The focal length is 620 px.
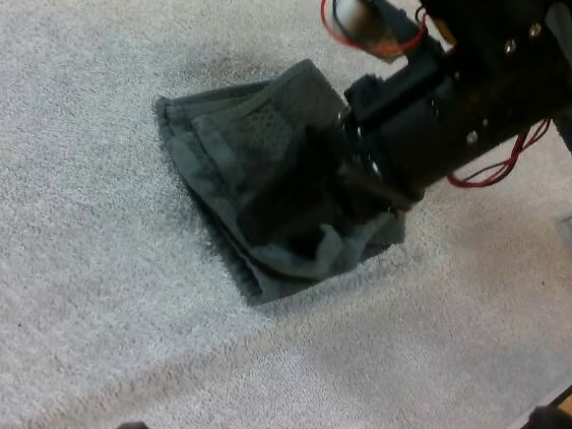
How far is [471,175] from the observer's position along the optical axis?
1.704 feet

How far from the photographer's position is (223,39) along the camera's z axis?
1.410 ft

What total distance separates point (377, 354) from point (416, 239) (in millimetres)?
97

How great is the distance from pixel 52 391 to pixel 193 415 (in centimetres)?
7.5

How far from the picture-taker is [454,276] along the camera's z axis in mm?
469

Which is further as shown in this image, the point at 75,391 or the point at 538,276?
the point at 538,276

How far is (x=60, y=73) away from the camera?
35.9cm

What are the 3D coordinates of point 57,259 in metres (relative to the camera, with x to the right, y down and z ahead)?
(-0.118, 0.024, 0.329)

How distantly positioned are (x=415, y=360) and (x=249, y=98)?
0.696 feet

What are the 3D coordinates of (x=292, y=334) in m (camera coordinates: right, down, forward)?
(0.004, 0.076, 0.388)

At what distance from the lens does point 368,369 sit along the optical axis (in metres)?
0.406

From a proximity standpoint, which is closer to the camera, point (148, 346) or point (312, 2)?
point (148, 346)

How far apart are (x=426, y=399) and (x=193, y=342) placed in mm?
170

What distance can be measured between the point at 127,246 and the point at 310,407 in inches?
5.76

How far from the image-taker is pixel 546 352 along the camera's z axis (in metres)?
0.487

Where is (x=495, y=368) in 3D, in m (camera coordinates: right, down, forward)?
(0.155, 0.114, 0.455)

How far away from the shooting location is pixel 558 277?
532 millimetres

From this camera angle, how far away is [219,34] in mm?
430

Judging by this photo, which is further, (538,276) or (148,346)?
(538,276)

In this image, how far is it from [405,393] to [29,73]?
0.303 metres

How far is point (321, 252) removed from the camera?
1.245 feet
